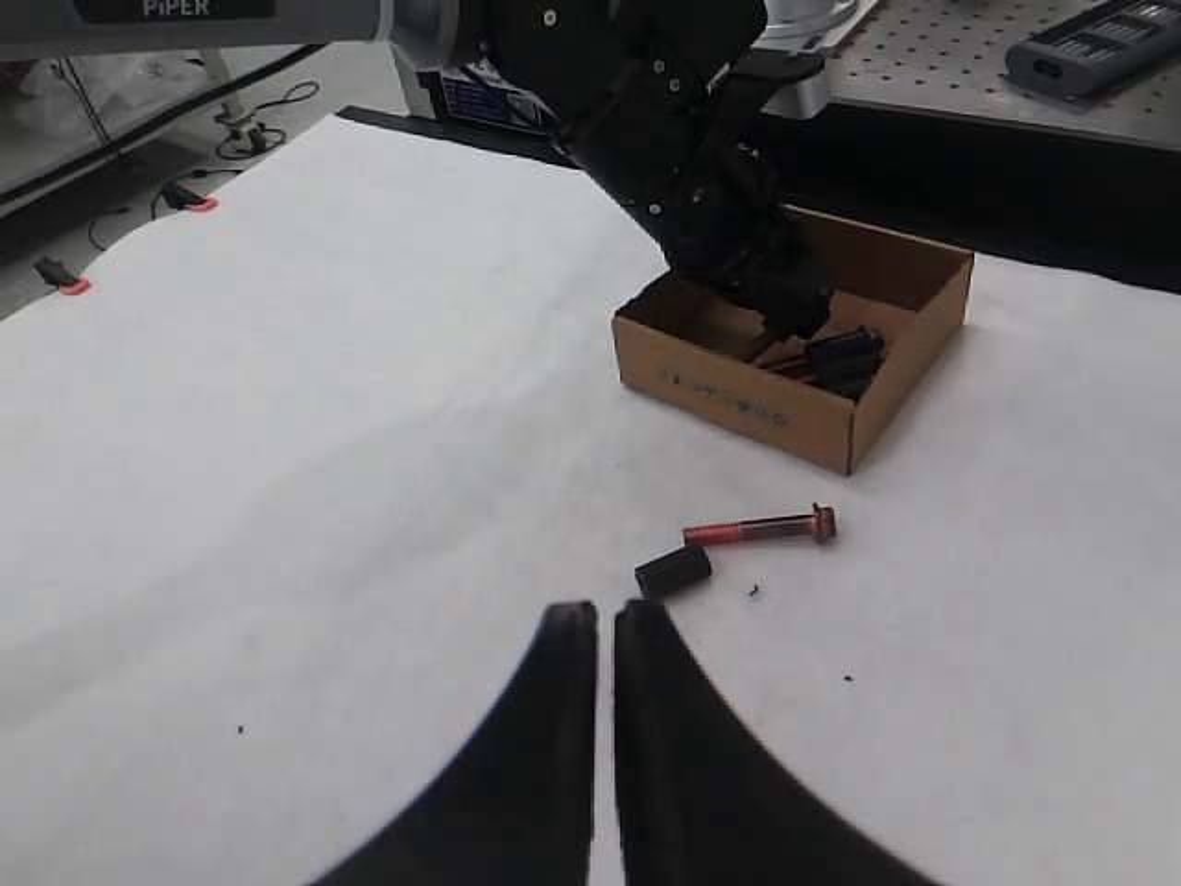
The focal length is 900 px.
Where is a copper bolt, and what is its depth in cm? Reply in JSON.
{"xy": [818, 525], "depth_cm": 43.3}
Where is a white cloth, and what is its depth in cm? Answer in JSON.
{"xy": [329, 434], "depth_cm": 54.9}
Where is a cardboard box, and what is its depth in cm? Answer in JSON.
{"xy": [905, 285], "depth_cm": 54.9}
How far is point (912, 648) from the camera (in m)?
0.396
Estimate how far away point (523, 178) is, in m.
0.744
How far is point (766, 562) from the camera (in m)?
0.439
